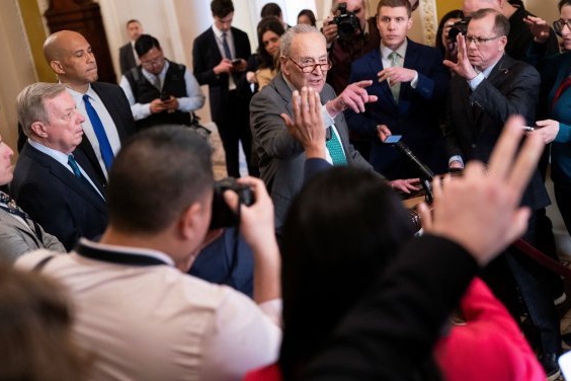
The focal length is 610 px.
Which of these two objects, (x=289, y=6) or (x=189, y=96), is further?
(x=289, y=6)

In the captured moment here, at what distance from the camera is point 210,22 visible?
26.2 feet

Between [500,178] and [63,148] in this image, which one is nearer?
[500,178]

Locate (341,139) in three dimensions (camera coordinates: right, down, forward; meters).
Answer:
(0.22, -0.20, 2.33)

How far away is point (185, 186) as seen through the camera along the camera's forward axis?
111 centimetres

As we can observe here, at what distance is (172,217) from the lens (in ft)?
3.61

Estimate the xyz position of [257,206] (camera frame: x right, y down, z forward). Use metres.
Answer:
(-0.05, 0.03, 1.18)

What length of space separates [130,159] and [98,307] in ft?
0.89

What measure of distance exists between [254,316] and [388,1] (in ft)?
7.81

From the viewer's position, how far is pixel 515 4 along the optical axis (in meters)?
3.18

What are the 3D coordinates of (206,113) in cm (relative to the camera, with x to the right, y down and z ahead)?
(-106, -102, 810)

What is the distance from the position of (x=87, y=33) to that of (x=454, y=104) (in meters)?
5.83

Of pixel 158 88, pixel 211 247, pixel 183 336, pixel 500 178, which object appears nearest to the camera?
pixel 500 178

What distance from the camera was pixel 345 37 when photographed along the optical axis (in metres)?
3.51

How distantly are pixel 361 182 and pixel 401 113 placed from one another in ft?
7.37

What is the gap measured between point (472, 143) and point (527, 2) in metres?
1.30

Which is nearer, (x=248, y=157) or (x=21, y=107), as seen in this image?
(x=21, y=107)

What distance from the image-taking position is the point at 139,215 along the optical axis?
1.09 meters

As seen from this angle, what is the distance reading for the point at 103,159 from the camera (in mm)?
2928

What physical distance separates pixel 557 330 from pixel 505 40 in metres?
1.20

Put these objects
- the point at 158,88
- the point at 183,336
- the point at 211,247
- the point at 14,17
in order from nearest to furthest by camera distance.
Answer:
the point at 183,336, the point at 211,247, the point at 158,88, the point at 14,17

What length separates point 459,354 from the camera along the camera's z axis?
2.72 ft

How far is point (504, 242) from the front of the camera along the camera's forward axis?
0.71m
